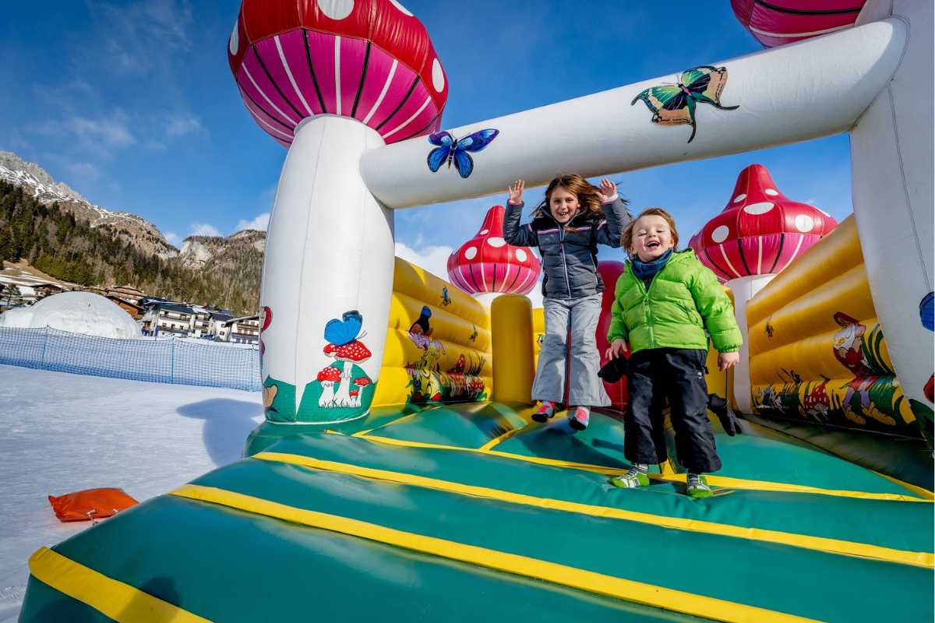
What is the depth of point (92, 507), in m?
1.515
